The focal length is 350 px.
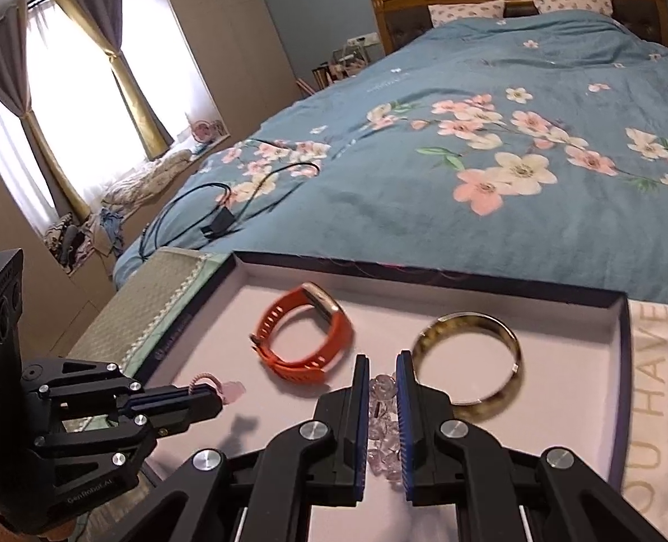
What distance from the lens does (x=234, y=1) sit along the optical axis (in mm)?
1952

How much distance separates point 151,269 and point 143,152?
2.290m

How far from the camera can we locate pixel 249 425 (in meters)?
0.197

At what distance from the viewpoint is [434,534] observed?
0.115 metres

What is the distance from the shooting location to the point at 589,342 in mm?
147

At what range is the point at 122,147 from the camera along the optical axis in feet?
6.711

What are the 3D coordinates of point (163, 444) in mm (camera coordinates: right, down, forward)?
(-130, 125, 208)

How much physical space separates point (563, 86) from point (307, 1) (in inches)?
88.35

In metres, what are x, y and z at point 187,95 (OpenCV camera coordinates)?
(-1.148, -1.316, 2.196)

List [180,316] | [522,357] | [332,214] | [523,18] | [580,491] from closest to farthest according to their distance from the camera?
[580,491] → [522,357] → [180,316] → [332,214] → [523,18]

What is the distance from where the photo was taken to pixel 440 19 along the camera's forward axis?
147.7cm

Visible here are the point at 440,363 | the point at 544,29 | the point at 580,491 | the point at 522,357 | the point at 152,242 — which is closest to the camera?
the point at 580,491

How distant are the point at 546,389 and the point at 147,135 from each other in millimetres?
2648

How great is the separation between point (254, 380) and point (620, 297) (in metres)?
0.229

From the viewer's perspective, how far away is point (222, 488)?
6.3 centimetres

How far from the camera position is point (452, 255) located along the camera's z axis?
0.359 meters

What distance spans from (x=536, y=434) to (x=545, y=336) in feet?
0.192

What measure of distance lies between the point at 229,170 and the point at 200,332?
0.754 metres

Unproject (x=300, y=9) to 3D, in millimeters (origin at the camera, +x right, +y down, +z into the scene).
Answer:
(-330, -2004, 2084)

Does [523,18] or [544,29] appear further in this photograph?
[523,18]

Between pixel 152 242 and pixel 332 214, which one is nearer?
pixel 332 214

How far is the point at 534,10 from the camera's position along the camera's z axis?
3.850 ft

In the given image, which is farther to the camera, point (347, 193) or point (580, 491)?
point (347, 193)
